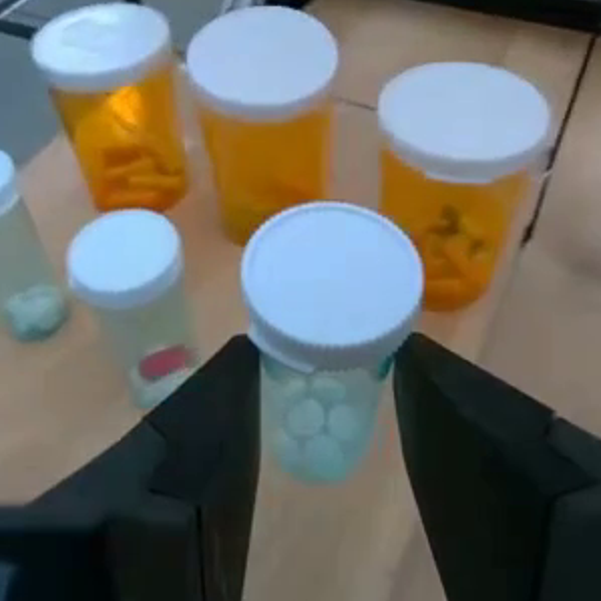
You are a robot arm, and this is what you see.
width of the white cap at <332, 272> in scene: 25 millimeters
